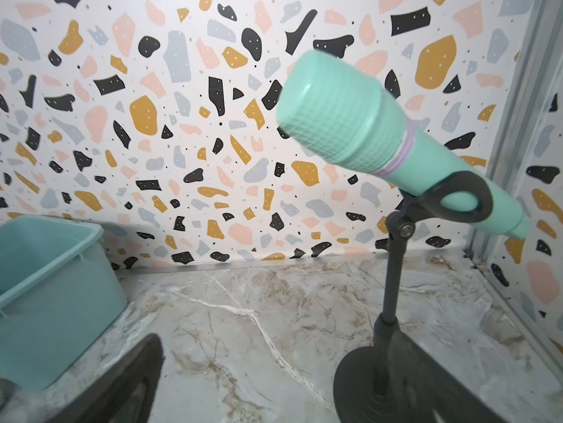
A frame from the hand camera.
From where this photo was taken, how far away is the surface at (350, 349) (inches)?
approximately 14.1 in
How far is the surface at (490, 405) from where the picture was taken (inches)?
approximately 11.2 in
If you measured straight from the surface at (350, 349) to the surface at (222, 208) with a ruler, what would you get (inches)?
approximately 13.6 in
